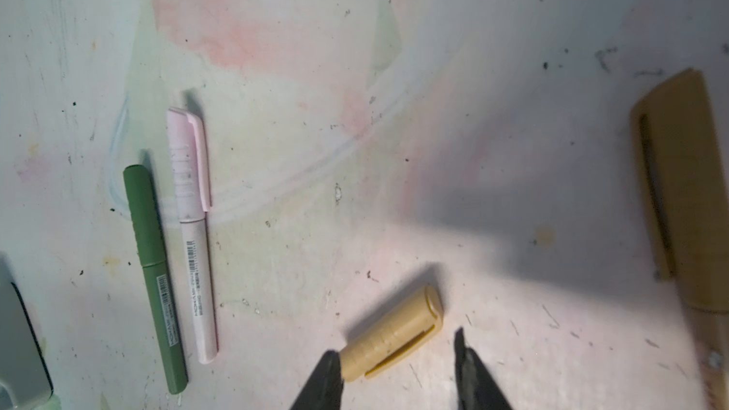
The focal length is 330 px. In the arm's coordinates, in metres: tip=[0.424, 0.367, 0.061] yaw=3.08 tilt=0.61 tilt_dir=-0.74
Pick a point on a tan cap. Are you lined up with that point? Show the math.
Tan cap: at (392, 331)
Spot straight below the gripper: (433, 315)
Gap right in the image ≈ -0.016 m
Gap up in the image ≈ -0.009 m
Image right, in the arm's axes = (cos(yaw), sin(yaw)) = (cos(3.08), sin(3.08)) = (-0.998, 0.062)
Image up, in the arm's axes = (-sin(yaw), cos(yaw)) = (-0.062, -0.998)
Move = gap right * image right + gap up * image up = -0.016 * (-0.998, 0.062) + (-0.009) * (-0.062, -0.998) = (0.017, 0.008) m
New position = tip + move = (0.424, 0.367) + (0.017, 0.008) = (0.441, 0.375) m
Distance to move = sqrt(0.017^2 + 0.008^2) = 0.019 m
Lined up (within 0.02 m)? 0.019 < 0.02, so yes
